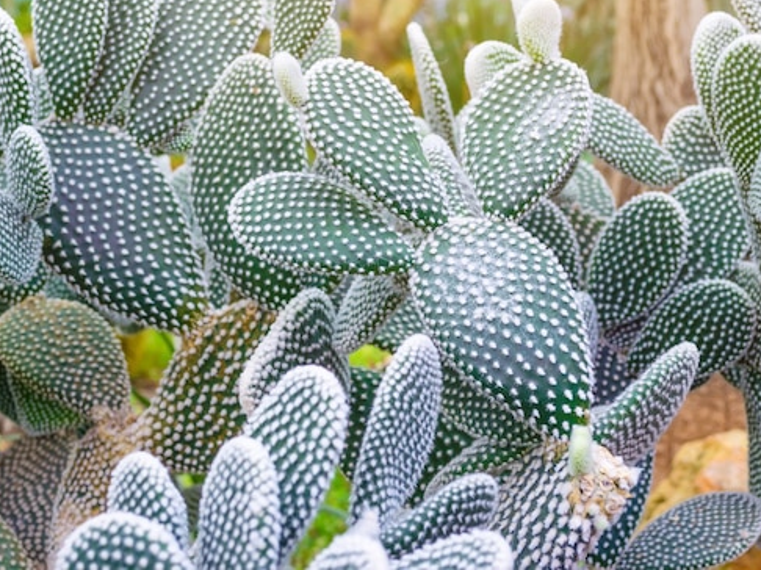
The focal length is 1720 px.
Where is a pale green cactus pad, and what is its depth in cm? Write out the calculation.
Position in the image: (506, 320)
Edge pixels: (442, 227), (578, 423)
Size in the image = √((578 − 442)² + (423 − 227)²) = 239 px
True size ≈ 11.2 cm
Distance = focal length × true size / size in the image = 1720 × 11.2 / 239 = 80.6 cm
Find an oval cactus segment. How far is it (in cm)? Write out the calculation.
Position in the image: (245, 165)
Edge pixels: (241, 58), (245, 293)
Size in the image = √((245 − 241)² + (293 − 58)²) = 235 px
True size ≈ 12.8 cm
Distance = focal length × true size / size in the image = 1720 × 12.8 / 235 = 93.7 cm
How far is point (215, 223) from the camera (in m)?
0.955
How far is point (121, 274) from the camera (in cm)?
92.9
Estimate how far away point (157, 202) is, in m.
0.955
